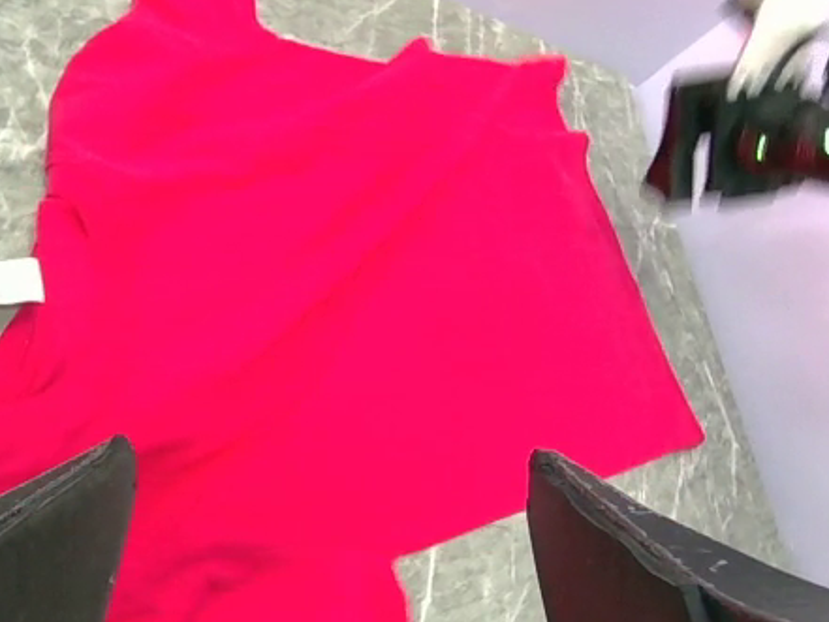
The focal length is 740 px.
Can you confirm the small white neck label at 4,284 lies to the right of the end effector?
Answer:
no
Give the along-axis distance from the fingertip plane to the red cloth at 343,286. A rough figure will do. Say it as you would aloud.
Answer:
thirty-one centimetres
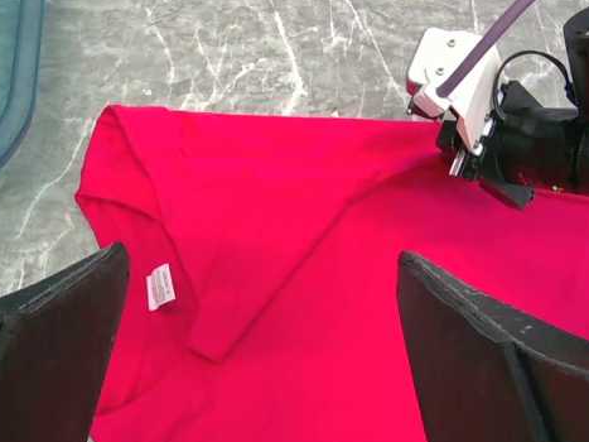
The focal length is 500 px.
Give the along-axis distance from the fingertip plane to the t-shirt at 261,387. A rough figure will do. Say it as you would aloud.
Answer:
four centimetres
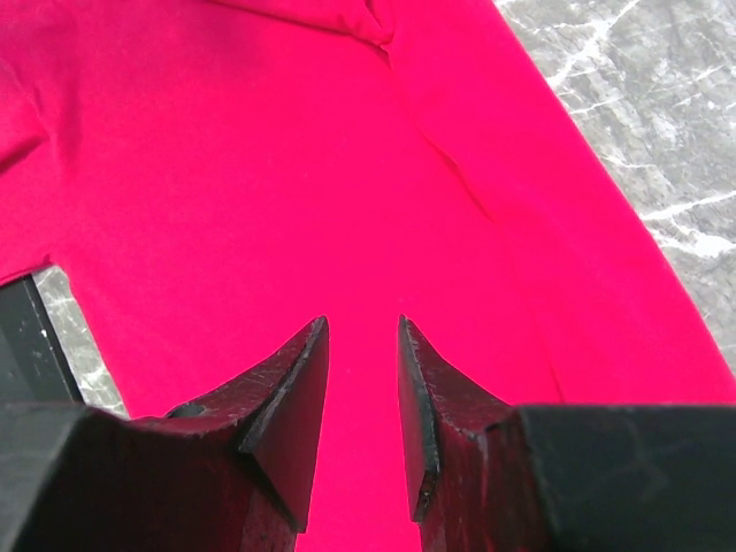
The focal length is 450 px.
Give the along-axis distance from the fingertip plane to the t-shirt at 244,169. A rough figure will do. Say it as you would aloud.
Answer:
nineteen centimetres
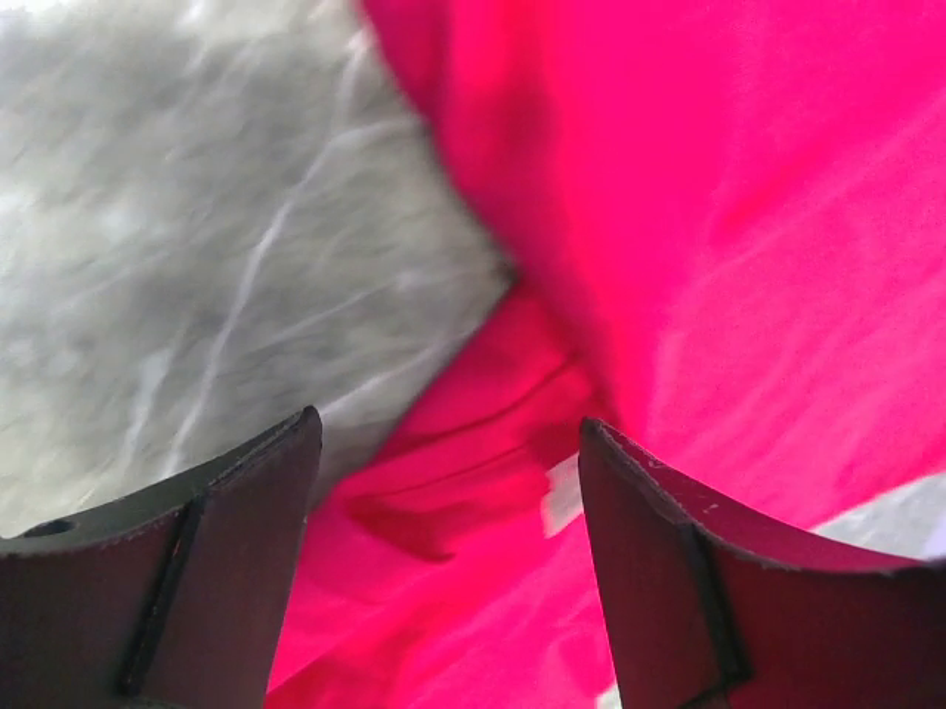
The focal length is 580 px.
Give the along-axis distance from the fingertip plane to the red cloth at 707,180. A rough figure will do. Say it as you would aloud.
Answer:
twelve centimetres
